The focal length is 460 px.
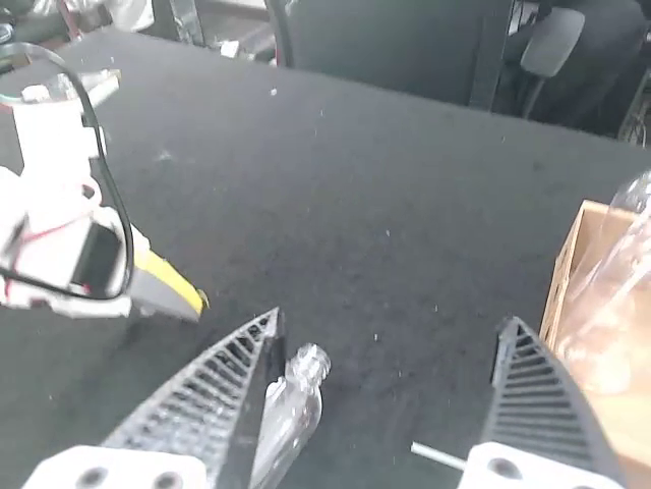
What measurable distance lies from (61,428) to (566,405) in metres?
0.265

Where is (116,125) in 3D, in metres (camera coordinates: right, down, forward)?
(-0.204, -0.113, 0.466)

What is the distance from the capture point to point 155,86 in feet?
1.697

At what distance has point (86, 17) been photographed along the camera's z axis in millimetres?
1300

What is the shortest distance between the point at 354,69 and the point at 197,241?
2.006 feet

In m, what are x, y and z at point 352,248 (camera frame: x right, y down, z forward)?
(0.023, 0.007, 0.327)

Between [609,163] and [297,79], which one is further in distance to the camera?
[297,79]

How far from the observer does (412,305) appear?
291 millimetres

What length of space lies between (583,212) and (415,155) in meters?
0.151

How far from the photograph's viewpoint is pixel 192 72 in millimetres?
532

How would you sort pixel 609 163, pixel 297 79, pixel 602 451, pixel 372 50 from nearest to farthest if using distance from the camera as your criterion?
pixel 602 451 → pixel 609 163 → pixel 297 79 → pixel 372 50

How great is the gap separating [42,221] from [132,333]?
11.1 cm

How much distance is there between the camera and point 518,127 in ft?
1.364

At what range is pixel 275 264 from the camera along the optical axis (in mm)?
323

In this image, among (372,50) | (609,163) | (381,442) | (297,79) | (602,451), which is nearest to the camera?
(602,451)

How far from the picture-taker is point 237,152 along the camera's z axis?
417 mm

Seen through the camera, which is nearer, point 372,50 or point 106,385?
point 106,385

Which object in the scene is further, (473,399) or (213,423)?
(473,399)

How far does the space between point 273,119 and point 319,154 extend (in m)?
0.076

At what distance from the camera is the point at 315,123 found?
44.0cm

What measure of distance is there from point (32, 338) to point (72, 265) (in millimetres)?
128

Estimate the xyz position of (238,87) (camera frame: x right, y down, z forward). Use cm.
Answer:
(-8.8, -16.3, 50.1)

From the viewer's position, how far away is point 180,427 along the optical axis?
0.087 metres
